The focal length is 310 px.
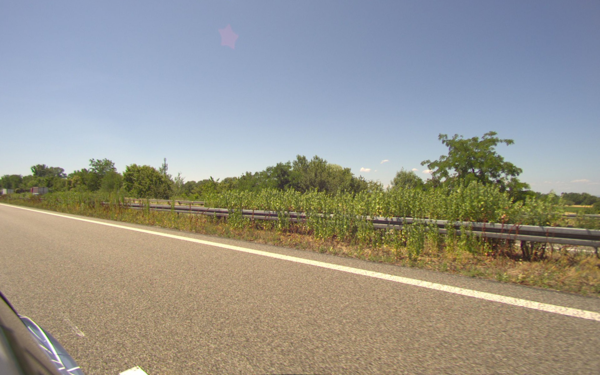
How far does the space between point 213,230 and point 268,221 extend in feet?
6.55

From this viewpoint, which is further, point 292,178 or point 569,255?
point 292,178

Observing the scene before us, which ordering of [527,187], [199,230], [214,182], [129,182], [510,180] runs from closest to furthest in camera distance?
1. [199,230]
2. [527,187]
3. [510,180]
4. [214,182]
5. [129,182]

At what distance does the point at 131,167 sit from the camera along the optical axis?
3135 inches

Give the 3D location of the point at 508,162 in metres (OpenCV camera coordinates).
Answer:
(17.66, -1.92, 25.78)

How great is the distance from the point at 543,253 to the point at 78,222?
59.9ft

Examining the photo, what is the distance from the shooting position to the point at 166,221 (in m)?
14.0

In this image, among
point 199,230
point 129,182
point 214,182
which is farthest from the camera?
point 129,182

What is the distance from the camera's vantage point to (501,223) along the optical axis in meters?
6.29

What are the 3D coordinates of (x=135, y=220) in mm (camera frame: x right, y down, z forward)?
(-8037, 1643, 15655)

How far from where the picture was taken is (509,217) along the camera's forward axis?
6253 mm

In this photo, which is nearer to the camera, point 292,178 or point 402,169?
point 402,169

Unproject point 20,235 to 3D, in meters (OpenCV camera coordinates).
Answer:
(-9.54, 1.67, 10.82)

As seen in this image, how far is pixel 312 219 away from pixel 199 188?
190 feet

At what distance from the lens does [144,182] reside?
74297mm

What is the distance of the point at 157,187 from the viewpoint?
72.1m

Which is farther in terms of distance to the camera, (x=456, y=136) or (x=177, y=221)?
(x=456, y=136)

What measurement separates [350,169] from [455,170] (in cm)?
1214

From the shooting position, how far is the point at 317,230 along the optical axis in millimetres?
8959

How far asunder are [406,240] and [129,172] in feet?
276

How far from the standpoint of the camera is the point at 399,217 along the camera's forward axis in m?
8.21

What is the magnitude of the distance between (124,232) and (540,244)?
39.6ft

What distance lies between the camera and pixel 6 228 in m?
13.3
